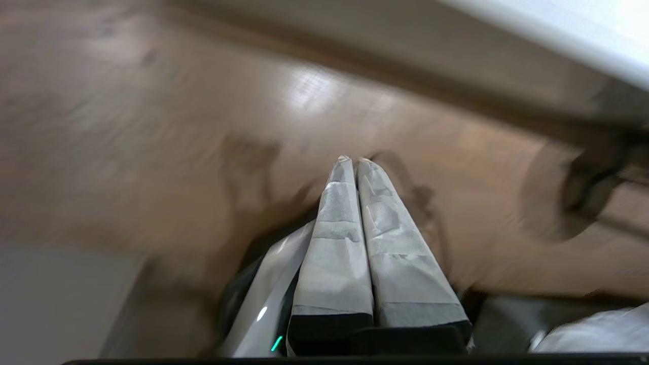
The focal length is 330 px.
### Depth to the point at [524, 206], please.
125.7 centimeters

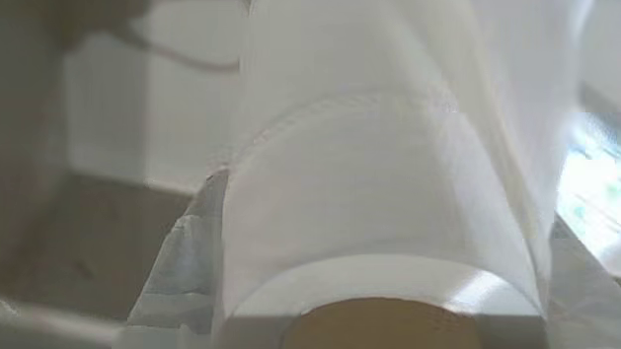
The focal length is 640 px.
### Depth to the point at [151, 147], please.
51.2 centimeters

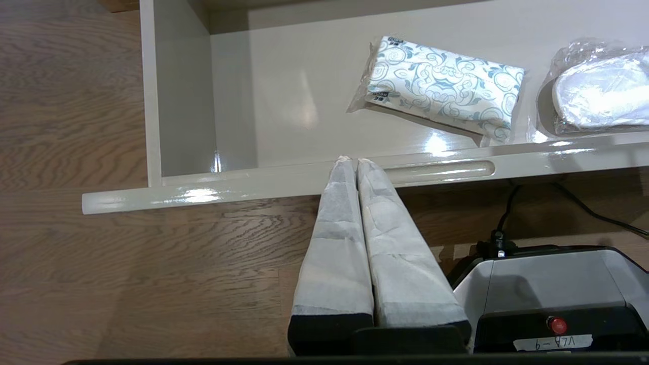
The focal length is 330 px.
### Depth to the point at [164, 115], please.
35.8 centimeters

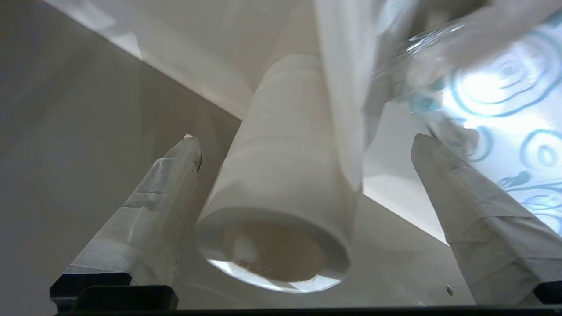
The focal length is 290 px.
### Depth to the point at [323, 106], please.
12.7 centimeters

